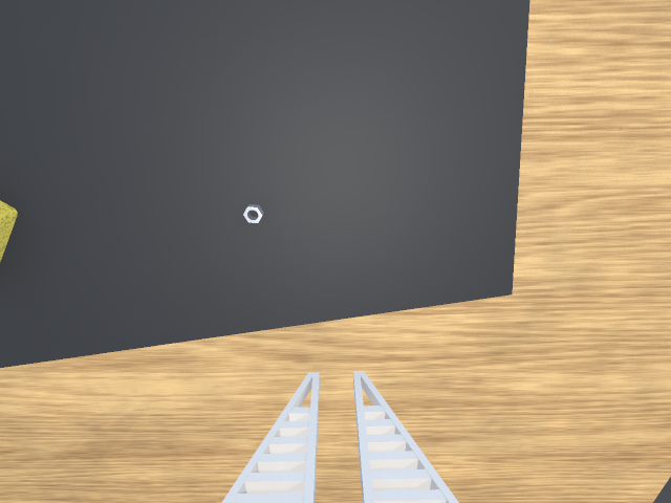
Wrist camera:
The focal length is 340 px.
the nut near [252, 218] depth (from camera):
19.6 cm
depth excess of the spot at pixel [420, 444] over the spot at pixel [111, 238]:
8.5 cm
the spot at pixel [655, 72] distance from lens:
16.7 cm
